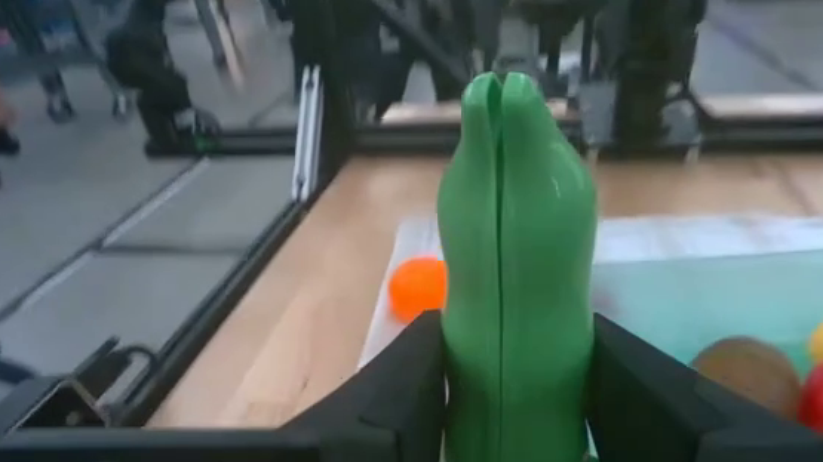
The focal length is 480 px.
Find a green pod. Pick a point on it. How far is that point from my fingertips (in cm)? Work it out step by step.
Where the fingertips would meet: at (506, 345), depth ≈ 10.9 cm
Green pod: at (518, 191), depth ≈ 7.6 cm
Ahead = object depth − fingertip depth = 7.6 − 10.9 = -3.3 cm
Right of the fingertips ≈ -0.1 cm
Down from the fingertips ≈ -3.0 cm
Straight-line distance = √(ahead² + right² + down²) = √((-3.3)² + (-0.1)² + (-3.0)²) = 4.5 cm
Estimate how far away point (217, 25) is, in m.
4.308
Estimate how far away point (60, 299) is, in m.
1.800
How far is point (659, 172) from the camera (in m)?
0.514
